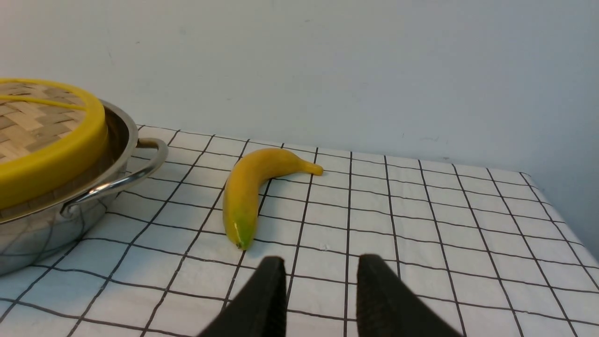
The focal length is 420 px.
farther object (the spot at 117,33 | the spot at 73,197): spot at 117,33
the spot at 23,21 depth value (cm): 52
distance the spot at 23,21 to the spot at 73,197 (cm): 34
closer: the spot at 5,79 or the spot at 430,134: spot at 5,79
